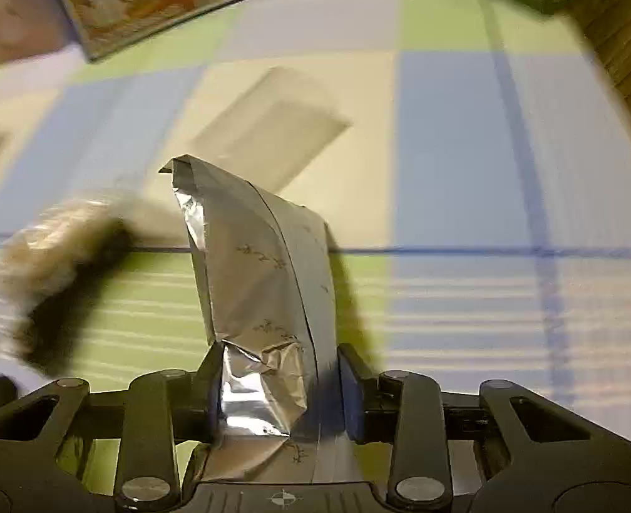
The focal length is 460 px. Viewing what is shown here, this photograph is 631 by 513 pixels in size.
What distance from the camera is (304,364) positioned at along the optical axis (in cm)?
11.4

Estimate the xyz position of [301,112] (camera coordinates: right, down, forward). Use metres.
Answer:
(-0.008, -0.091, 0.287)

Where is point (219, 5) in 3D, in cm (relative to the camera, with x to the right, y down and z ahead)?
(-8.8, -23.7, 39.2)

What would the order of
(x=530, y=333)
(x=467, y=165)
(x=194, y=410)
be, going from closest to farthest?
(x=194, y=410)
(x=530, y=333)
(x=467, y=165)

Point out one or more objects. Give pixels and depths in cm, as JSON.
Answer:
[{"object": "silver foil pouch", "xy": [265, 285], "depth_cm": 12.1}, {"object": "checked tablecloth", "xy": [472, 160], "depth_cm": 24.5}]

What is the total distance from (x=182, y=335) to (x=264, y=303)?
10.8 cm

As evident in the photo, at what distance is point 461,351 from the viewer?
0.616ft

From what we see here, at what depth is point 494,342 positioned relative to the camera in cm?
18.7

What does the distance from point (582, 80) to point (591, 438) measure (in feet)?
0.956

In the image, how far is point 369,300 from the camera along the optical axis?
0.208m

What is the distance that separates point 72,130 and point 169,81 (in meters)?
0.086

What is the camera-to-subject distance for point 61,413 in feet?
0.236

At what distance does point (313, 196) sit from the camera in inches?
9.69

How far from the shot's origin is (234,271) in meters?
0.119

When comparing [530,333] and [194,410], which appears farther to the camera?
[530,333]

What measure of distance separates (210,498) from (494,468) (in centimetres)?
4.8

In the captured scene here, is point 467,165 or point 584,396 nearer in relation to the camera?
point 584,396

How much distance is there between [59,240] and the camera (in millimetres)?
231
